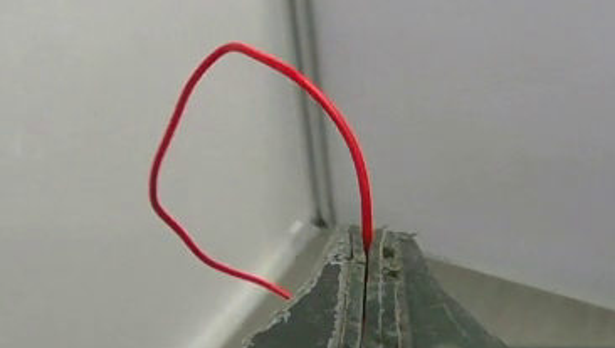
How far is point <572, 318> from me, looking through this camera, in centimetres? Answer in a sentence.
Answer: The distance between the lens and point <572, 318> is 92.2 cm.
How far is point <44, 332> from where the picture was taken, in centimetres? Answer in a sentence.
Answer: Looking through the camera, point <44, 332> is about 73.9 cm away.
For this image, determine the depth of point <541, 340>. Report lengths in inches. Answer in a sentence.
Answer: The distance between the lens and point <541, 340> is 35.4 in.
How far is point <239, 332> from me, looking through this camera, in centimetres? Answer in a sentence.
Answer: Measured from the camera, point <239, 332> is 100.1 cm away.
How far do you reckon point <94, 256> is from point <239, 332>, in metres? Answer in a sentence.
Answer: The actual distance between point <94, 256> and point <239, 332> is close to 0.290 m.
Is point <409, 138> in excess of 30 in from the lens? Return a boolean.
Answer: true
